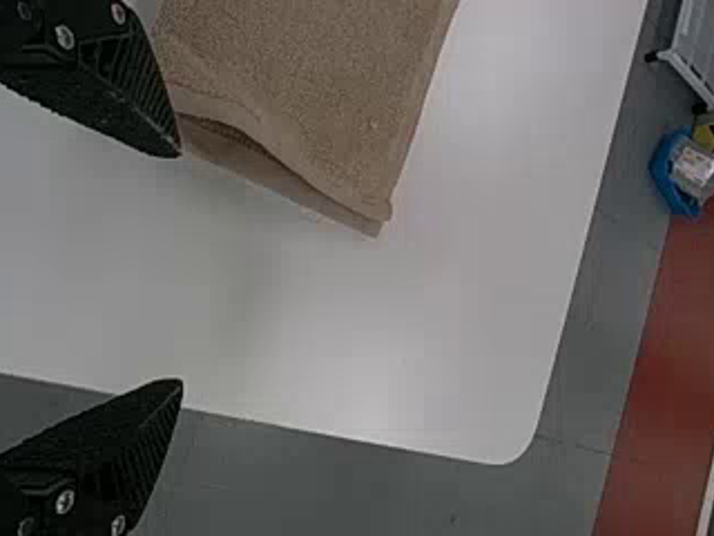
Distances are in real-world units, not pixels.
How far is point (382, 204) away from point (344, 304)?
0.070m

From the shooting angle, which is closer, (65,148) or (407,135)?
(65,148)

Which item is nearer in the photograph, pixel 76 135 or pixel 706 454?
pixel 76 135

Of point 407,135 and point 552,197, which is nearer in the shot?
point 407,135

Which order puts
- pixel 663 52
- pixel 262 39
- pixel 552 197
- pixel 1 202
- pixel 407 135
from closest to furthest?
pixel 1 202 < pixel 262 39 < pixel 407 135 < pixel 552 197 < pixel 663 52

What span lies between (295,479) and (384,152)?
108.1 centimetres

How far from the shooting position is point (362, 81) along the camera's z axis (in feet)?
0.989

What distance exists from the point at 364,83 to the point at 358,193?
69 mm

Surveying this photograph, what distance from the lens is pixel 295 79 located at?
0.282 metres

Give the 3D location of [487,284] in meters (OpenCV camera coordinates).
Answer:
(0.102, 0.013, 0.377)

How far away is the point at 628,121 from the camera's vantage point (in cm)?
178.6

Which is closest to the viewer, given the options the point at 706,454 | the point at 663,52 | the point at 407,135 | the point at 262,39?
the point at 262,39

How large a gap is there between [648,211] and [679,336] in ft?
1.962

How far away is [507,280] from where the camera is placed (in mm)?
386

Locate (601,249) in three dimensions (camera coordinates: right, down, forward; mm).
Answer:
(889, -69, 1735)

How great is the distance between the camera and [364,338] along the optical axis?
0.328 m

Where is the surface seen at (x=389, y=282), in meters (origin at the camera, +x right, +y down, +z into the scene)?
(0.022, 0.010, 0.335)

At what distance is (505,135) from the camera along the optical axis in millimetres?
377

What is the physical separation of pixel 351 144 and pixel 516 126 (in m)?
0.158

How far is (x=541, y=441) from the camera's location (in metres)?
1.630

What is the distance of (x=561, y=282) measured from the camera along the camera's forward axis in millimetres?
416

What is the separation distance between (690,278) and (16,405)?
7.900 ft

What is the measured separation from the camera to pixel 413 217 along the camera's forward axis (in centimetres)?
34.1
